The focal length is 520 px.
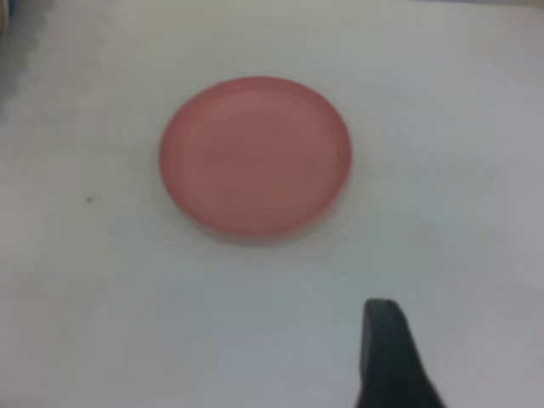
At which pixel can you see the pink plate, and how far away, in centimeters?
(254, 155), 56.1 centimeters

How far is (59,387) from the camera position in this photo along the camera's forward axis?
456mm

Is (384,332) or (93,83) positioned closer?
(384,332)

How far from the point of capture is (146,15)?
2.264 ft

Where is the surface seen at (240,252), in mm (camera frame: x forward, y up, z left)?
(510, -44, 26)

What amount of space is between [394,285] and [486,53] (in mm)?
326

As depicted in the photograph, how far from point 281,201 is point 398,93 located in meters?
0.198

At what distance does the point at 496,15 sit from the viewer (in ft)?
2.150

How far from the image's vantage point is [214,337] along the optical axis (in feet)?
1.538

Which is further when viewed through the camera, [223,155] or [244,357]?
[223,155]

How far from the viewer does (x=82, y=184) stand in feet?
1.838

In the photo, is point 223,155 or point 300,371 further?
point 223,155

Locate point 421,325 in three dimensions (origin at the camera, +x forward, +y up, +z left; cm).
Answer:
(46.4, -10.4, -13.7)

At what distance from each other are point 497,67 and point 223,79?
0.323 metres

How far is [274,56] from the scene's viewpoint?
0.642m

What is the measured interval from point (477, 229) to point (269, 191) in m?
0.208

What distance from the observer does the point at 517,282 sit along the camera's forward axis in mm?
478

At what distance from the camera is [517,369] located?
0.440 metres
